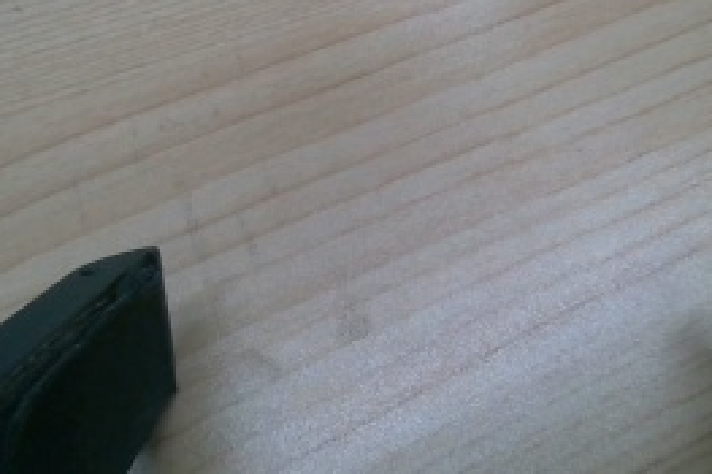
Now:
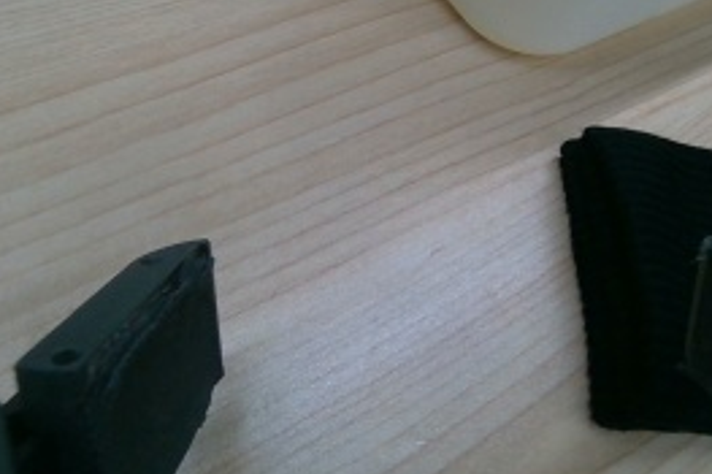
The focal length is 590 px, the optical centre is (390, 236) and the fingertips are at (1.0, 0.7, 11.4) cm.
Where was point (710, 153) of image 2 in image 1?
out of view
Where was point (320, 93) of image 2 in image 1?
[640, 39]
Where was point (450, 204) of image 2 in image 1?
out of view
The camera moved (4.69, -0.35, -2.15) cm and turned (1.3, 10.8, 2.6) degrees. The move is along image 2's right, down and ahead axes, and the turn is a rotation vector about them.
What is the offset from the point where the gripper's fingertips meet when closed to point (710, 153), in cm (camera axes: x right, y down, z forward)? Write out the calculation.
Match in image 1: out of view, so can't triangulate
Estimated depth ≈ 15.4 cm
Right of the camera = (x - centre x) · depth / focal length = (710 - 390) · 15.4 / 590 = 8.4 cm
Down from the camera = (y - centre y) · depth / focal length = (153 - 236) · 15.4 / 590 = -2.2 cm
From the fingertips = (right, down, depth) - fingertips = (8.4, -2.2, 15.4) - (1.0, 0.7, 11.4) = (7.4, -2.9, 4.0) cm
Between the fingers? no
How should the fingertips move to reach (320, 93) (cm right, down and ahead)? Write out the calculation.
Match in image 1: (640, 39)
Lens distortion: small
With the camera's turn undone = (640, 39) rotated by (-1.3, -10.8, -2.6) degrees = (508, 56)
Shift in x = 508 - 320 = 188 px
Pixels from centre = 508 - 390 = 118 px
Depth = (focal length · move right - pixels from centre · move ahead) / shift = (590 · 4.69 - 118 · (-2.15)) / 188 = (2767.1 - (-253.7)) / 188 = 3020.8 / 188 = 16.1 cm
Right of the camera = (x - centre x) · depth / focal length = (320 - 390) · 16.1 / 590 = -1.9 cm
Down from the camera = (y - centre y) · depth / focal length = (93 - 236) · 16.1 / 590 = -3.9 cm
From the fingertips = (right, down, depth) - fingertips = (-1.9, -3.9, 16.1) - (1.0, 0.7, 11.4) = (-2.9, -4.6, 4.7) cm
Between the fingers? no
